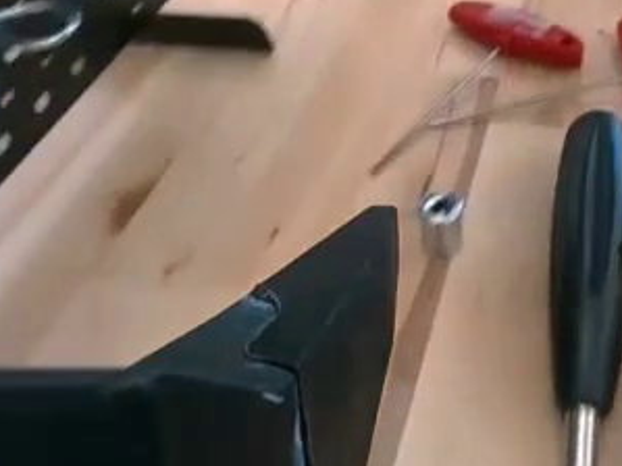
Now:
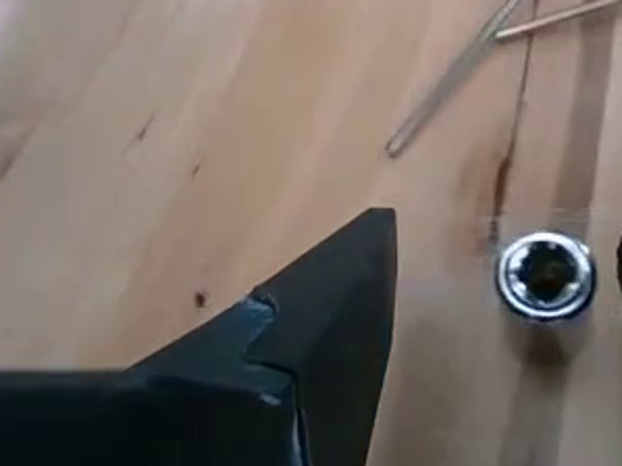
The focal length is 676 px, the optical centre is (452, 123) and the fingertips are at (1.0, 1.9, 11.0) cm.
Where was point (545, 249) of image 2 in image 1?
[445, 199]
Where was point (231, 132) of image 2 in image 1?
[287, 162]
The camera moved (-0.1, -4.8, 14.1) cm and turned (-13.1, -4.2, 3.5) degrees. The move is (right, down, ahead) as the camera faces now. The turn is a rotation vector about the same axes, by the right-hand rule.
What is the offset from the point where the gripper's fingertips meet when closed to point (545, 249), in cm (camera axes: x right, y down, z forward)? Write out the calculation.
In image 1: (445, 199)
Lens distortion: small
With the camera's turn undone = (445, 199) rotated by (13.1, 4.2, -3.5) degrees = (495, 43)
Parallax in y = 43 − 249 = -206 px
Pixels from centre = 43 − 123 = -80 px
Depth = (focal length × move down − pixels from centre × move ahead) ÷ parallax = (676 × (-4.8) − (-80) × 14.1) ÷ (-206) = (-3244.8 − (-1128)) ÷ (-206) = -2116.8 ÷ (-206) = 10.3 cm
Right of the camera = (x − centre x) × depth ÷ focal length = (545 − 452) × 10.3 ÷ 676 = 1.4 cm
Down from the camera = (y − centre y) × depth ÷ focal length = (249 − 123) × 10.3 ÷ 676 = 1.9 cm
From the fingertips = (right, down, depth) − fingertips = (1.4, 1.9, 10.3) − (1.0, 1.9, 11.0) = (0.4, 0.0, -0.7) cm
If I closed now, would that point be between the fingertips? yes
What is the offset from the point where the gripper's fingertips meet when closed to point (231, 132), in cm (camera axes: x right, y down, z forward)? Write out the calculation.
In image 1: (287, 162)
Lens distortion: small
With the camera's turn undone = (287, 162) rotated by (13.1, 4.2, -3.5) degrees = (335, 15)
Parallax in y = 15 − 132 = -117 px
Pixels from centre = 15 − 123 = -108 px
Depth = (focal length × move down − pixels from centre × move ahead) ÷ parallax = (676 × (-4.8) − (-108) × 14.1) ÷ (-117) = (-3244.8 − (-1522.8)) ÷ (-117) = -1722 ÷ (-117) = 14.7 cm
Right of the camera = (x − centre x) × depth ÷ focal length = (231 − 452) × 14.7 ÷ 676 = -4.8 cm
Down from the camera = (y − centre y) × depth ÷ focal length = (132 − 123) × 14.7 ÷ 676 = 0.2 cm
From the fingertips = (right, down, depth) − fingertips = (-4.8, 0.2, 14.7) − (1.0, 1.9, 11.0) = (-5.8, -1.7, 3.7) cm
If I closed now, would that point be between the fingertips? no
